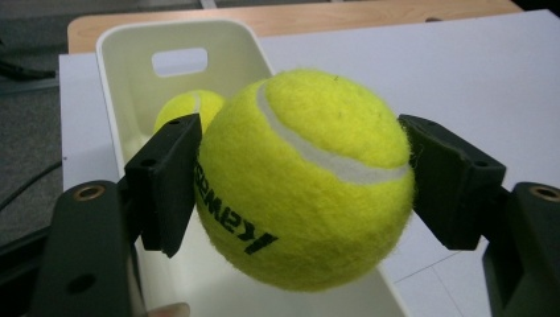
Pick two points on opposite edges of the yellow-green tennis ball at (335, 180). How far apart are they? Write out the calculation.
Real span: about 6.4 cm
Opposite edges: (196, 180), (412, 180)
Span in pixels = 412 - 196 = 216 px
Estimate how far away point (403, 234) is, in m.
0.238
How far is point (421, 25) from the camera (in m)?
0.443
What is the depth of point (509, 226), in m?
0.069
